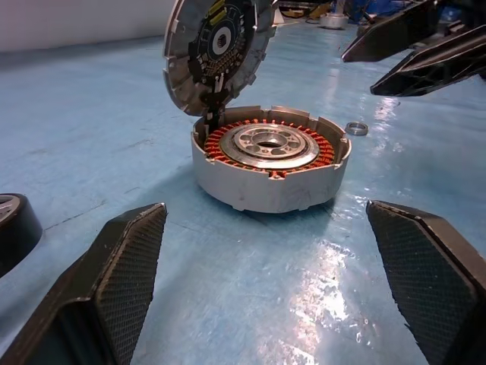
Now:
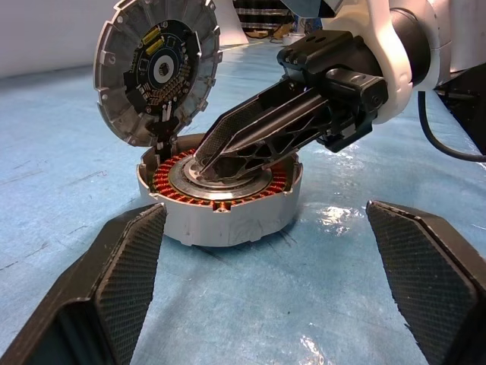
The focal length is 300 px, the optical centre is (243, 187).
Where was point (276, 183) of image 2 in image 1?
[323, 156]
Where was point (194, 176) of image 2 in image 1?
[244, 146]
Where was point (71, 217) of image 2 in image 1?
[124, 178]
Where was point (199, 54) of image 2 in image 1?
[254, 27]
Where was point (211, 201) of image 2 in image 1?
[263, 170]
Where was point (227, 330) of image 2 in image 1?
[275, 288]
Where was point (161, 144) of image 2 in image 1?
[210, 115]
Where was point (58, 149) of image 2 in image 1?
[107, 117]
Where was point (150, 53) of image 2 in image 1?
[213, 24]
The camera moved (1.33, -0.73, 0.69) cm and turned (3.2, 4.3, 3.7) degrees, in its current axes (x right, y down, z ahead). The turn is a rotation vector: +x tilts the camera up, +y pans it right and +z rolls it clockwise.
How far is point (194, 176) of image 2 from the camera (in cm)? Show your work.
Same point in image 1: (244, 146)
Lens distortion: small
With the camera's turn undone = (244, 146) rotated by (-3.2, -4.3, -3.7) degrees = (219, 164)
Shift in x = 219 - 194 = 25 px
Pixels from centre = 219 - 243 = -24 px
Depth = (focal length * move right - pixels from centre * move ahead) / shift = (300 * 1.33 - (-24) * 0.69) / 25 = (399 - (-16.56)) / 25 = 415.56 / 25 = 16.6 cm
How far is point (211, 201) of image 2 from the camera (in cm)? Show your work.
Same point in image 1: (263, 170)
Lens distortion: small
With the camera's turn undone = (263, 170) rotated by (-3.2, -4.3, -3.7) degrees = (240, 186)
Shift in x = 240 - 211 = 29 px
Pixels from centre = 240 - 243 = -3 px
Depth = (focal length * move right - pixels from centre * move ahead) / shift = (300 * 1.33 - (-3) * 0.69) / 29 = (399 - (-2.07)) / 29 = 401.07 / 29 = 13.8 cm
